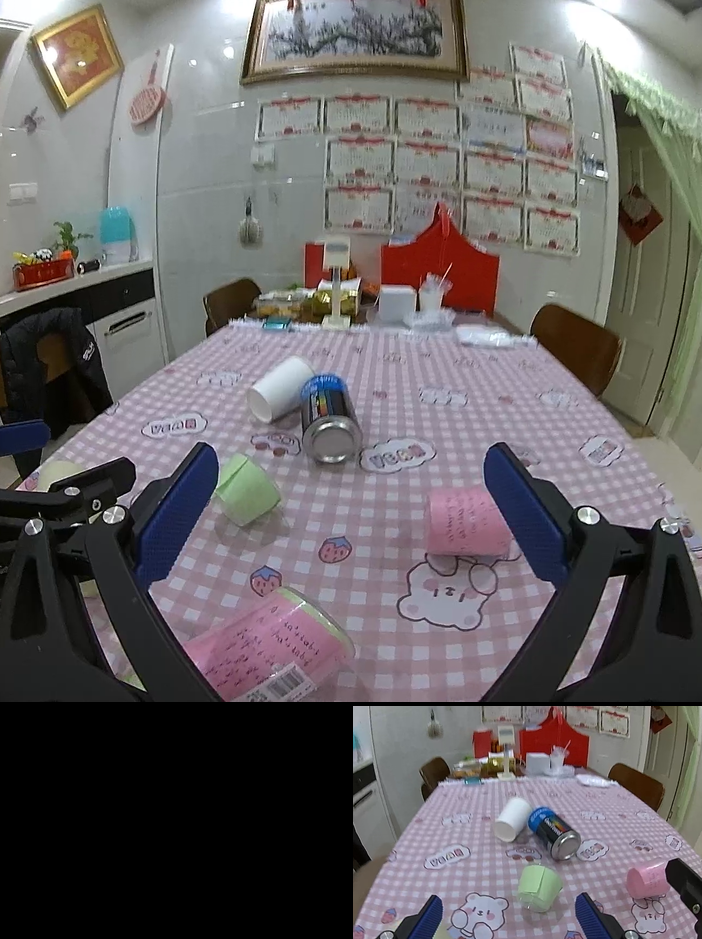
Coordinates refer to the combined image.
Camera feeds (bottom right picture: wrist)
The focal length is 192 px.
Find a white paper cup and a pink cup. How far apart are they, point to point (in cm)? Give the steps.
White paper cup: at (513, 823), depth ≈ 37.9 cm
Pink cup: at (647, 881), depth ≈ 23.5 cm
Gap across the image ≈ 23.0 cm
Depth gap = 37.9 − 23.5 = 14.4 cm
Distance = √(gap across the image² + depth gap²) = √(23.0² + 14.4²) = 27.1 cm
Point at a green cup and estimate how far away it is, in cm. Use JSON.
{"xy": [539, 891], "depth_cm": 23.3}
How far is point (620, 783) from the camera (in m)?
0.900
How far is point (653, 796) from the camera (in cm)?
68.3
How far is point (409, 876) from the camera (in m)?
0.319
